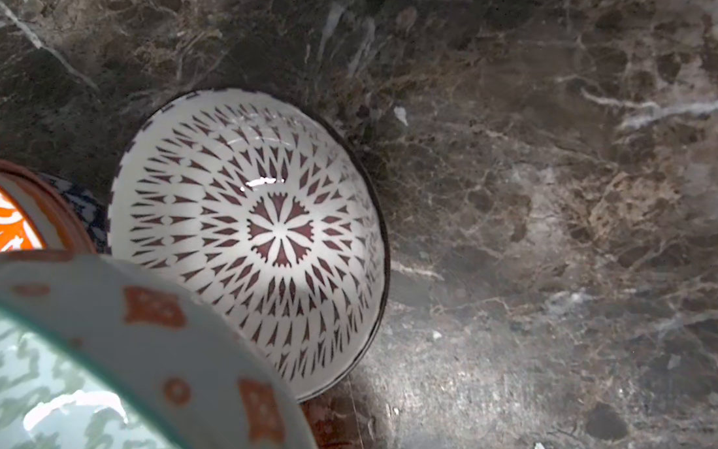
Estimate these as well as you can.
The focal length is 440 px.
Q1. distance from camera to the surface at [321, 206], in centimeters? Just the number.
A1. 19.5

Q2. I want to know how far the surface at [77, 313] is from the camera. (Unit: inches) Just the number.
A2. 2.4

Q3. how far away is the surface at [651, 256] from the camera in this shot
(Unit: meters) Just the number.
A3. 0.189

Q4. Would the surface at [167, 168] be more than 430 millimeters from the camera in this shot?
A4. no

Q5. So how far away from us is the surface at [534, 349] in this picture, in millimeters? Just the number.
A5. 206

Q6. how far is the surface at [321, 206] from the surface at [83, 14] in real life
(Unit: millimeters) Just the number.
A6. 159

